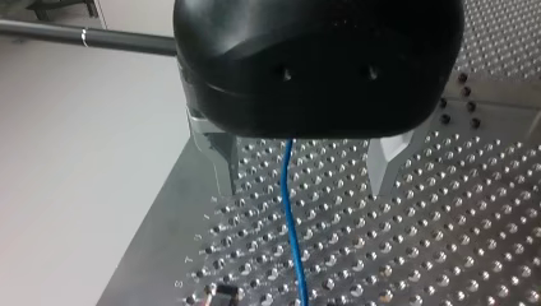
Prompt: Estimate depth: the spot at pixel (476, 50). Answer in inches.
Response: approximately 20.6 inches

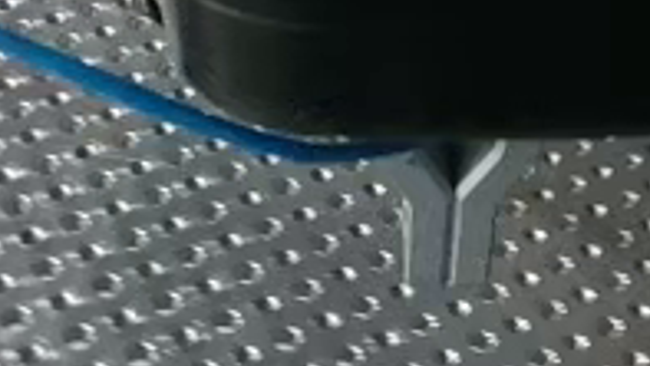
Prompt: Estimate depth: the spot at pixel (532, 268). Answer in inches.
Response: approximately 13.4 inches

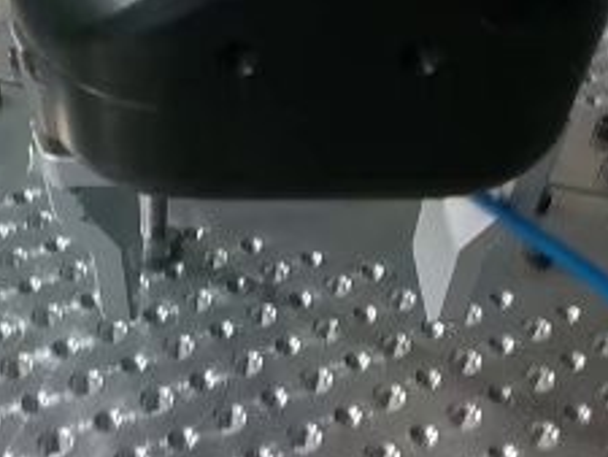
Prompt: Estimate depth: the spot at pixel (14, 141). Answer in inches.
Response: approximately 11.7 inches

